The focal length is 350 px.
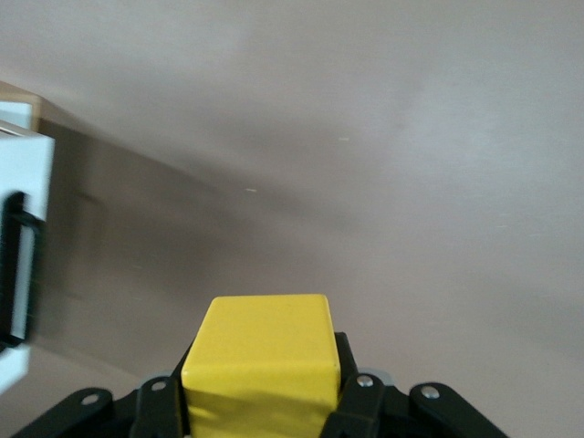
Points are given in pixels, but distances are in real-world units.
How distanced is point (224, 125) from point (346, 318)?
1.001 feet

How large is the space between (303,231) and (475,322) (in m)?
0.25

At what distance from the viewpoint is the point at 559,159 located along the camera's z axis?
1.284 feet

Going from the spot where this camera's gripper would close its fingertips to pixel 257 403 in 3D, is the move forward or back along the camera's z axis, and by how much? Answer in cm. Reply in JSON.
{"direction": "back", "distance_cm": 5.3}

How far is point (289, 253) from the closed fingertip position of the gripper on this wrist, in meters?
0.32

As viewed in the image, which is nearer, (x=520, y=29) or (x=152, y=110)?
(x=520, y=29)

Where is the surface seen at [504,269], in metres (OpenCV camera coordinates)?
(0.259, 0.061, 0.433)

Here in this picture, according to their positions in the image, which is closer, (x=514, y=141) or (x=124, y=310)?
(x=514, y=141)

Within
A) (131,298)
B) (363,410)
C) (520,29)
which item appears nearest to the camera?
(363,410)

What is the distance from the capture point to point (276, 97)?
0.43 metres

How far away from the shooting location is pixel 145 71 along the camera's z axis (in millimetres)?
451

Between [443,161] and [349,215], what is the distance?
12.9 centimetres

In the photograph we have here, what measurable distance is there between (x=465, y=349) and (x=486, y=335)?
0.03m

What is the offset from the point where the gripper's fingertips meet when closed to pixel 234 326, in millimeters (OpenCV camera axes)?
(-11, -20, -33)

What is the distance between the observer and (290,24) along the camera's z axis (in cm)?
40.7

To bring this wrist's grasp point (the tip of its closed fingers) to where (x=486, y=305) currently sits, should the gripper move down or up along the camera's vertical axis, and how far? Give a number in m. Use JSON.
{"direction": "down", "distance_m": 0.048}

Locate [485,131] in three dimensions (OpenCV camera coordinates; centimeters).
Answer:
(21.8, -10.1, 39.8)

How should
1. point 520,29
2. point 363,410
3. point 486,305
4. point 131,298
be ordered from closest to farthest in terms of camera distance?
point 363,410, point 520,29, point 486,305, point 131,298

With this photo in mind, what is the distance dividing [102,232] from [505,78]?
56.3 cm

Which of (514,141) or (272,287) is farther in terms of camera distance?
(272,287)

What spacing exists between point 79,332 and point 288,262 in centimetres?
38.8

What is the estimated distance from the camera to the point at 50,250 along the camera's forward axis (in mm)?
551

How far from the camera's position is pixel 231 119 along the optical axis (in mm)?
448

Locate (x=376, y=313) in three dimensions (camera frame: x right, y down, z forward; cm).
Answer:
(11.1, 12.6, 47.9)

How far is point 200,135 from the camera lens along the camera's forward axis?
0.46 metres

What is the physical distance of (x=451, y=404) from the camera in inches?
3.93

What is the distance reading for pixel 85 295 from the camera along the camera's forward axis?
1.846 ft
